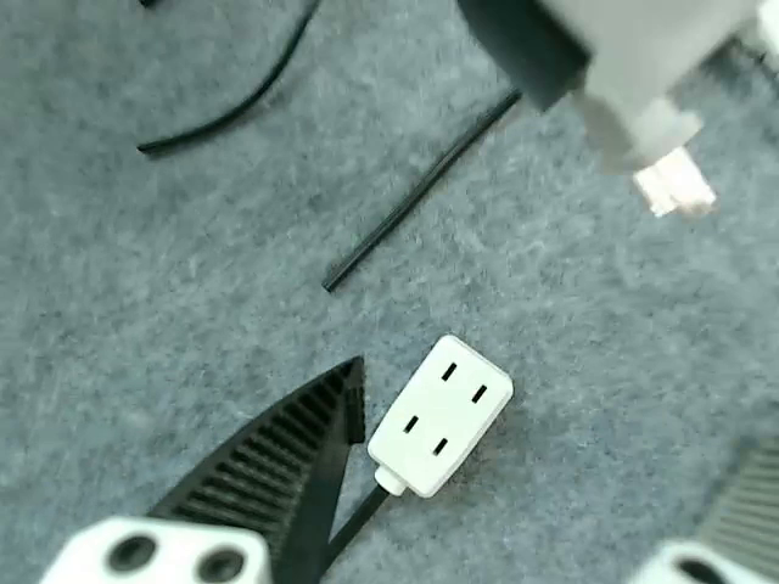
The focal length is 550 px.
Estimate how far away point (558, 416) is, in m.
0.19
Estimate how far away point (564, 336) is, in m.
0.19
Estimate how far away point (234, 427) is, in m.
0.20
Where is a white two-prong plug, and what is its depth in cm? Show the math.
Position in the image: (458, 392)
Edges: (387, 489), (483, 357)
Size in the image = sqrt((483 - 387)^2 + (489 - 357)^2) = 163 px
Real size ≈ 5.5 cm
Depth = focal length * real size / size in the image = 550 * 5.5 / 163 = 18.6 cm
